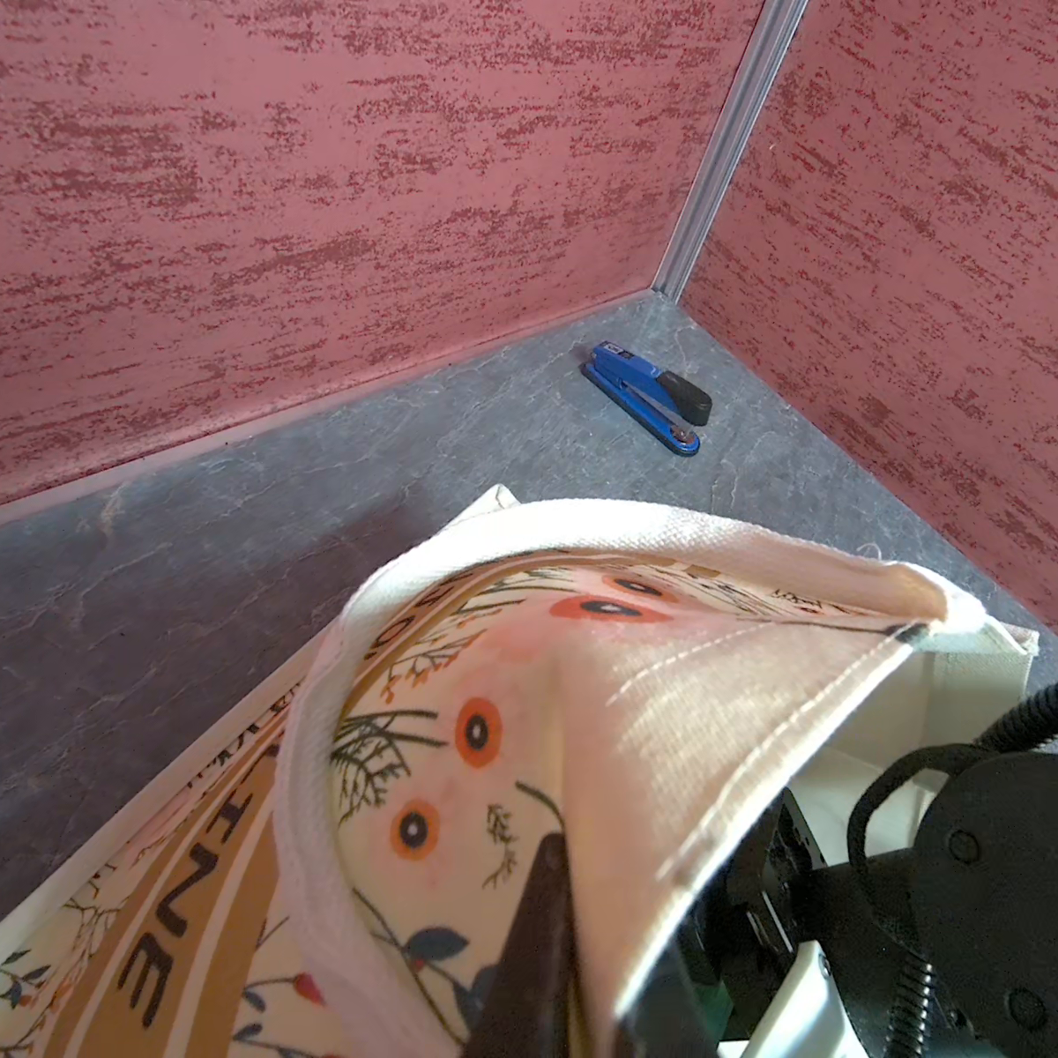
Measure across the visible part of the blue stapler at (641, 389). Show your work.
Real size ~ 13.6 cm
Endpoints: (592, 357), (693, 424)
Apparent size = sqrt((693 - 592)**2 + (424 - 357)**2) = 121 px
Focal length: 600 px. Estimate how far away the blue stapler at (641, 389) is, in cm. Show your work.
Distance = focal length * real size / apparent size = 600 * 13.6 / 121 = 67.4 cm
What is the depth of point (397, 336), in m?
0.581
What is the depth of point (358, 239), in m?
0.476
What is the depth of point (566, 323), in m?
0.725
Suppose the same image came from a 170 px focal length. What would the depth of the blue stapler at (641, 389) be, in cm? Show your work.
Distance = focal length * real size / apparent size = 170 * 13.6 / 121 = 19.1 cm
